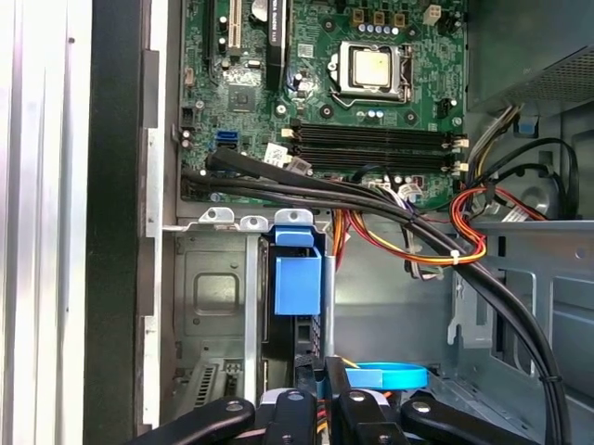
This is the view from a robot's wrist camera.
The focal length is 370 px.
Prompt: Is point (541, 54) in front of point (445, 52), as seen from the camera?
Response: Yes

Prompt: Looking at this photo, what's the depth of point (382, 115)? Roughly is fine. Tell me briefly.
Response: About 0.31 m from the camera.

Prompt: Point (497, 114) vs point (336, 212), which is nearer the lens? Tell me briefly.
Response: Looks like point (336, 212).

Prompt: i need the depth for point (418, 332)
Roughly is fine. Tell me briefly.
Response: Roughly 0.34 m from the viewpoint.

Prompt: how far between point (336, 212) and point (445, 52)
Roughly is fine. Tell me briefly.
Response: approx 0.19 m

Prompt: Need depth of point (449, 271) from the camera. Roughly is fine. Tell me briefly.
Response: Approximately 0.30 m.

